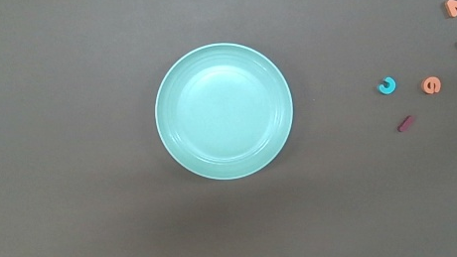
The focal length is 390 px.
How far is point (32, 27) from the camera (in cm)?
55.3
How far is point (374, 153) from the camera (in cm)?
59.0
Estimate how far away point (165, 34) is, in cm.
55.8
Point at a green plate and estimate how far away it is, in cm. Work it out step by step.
Location: (225, 98)
Edge pixels: (155, 111), (292, 111)
Size in the image = 292 - 155 = 137 px
True size ≈ 19.7 cm
Depth = focal length * true size / size in the image = 390 * 19.7 / 137 = 56.1 cm
